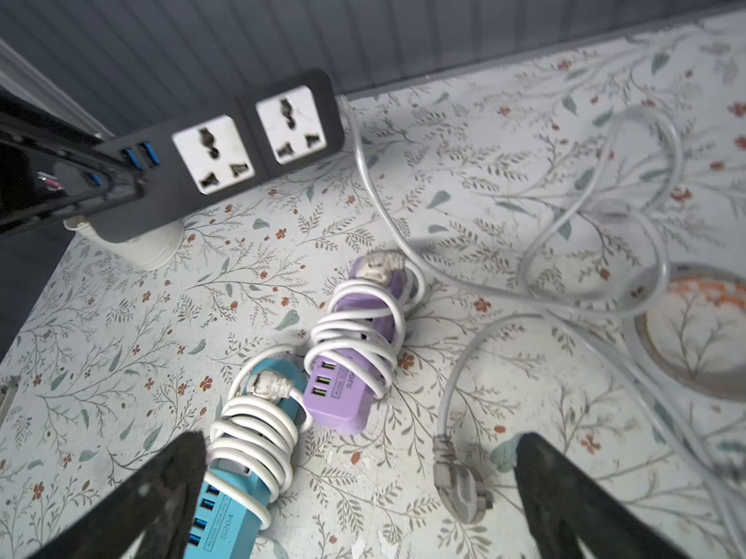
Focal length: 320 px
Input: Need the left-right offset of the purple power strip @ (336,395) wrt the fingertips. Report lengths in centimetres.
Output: For the purple power strip @ (336,395): 2.2cm left.
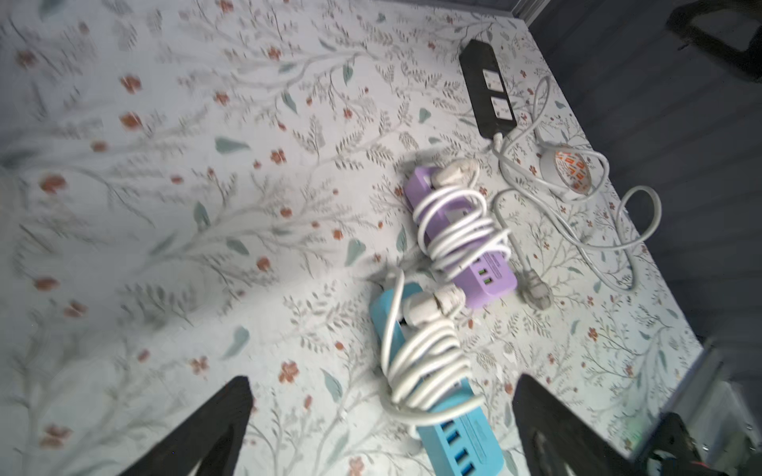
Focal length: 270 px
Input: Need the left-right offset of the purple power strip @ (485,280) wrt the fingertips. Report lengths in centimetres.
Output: For the purple power strip @ (485,280): 10.1cm right.
